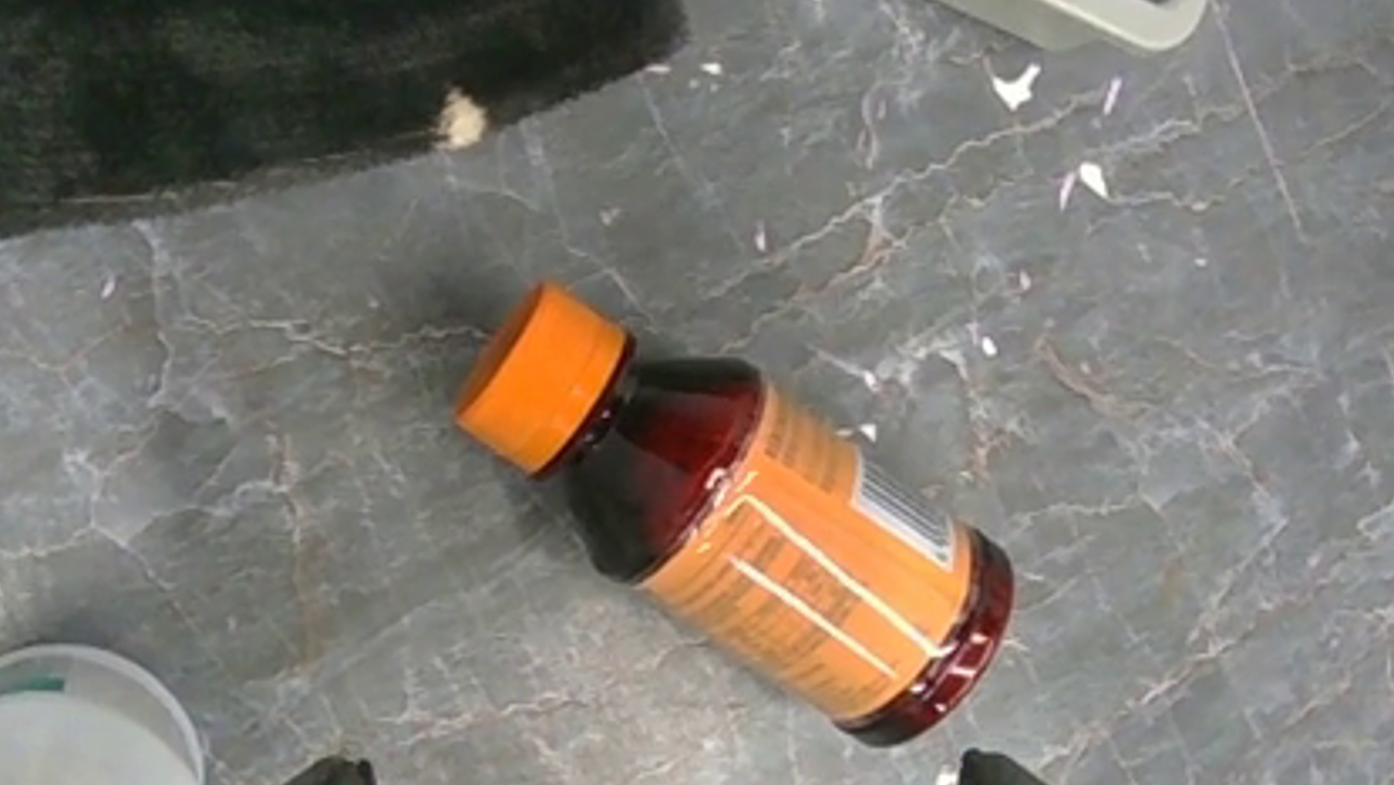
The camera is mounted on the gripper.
Input: Ignore everything else; how wide is the orange-capped bottle at pixel x=759, y=513? Use inches. Return JSON.
Output: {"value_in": 1.6}
Input: How long is the orange-capped bottle at pixel x=759, y=513 please? Use inches. Return JSON.
Output: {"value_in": 4.0}
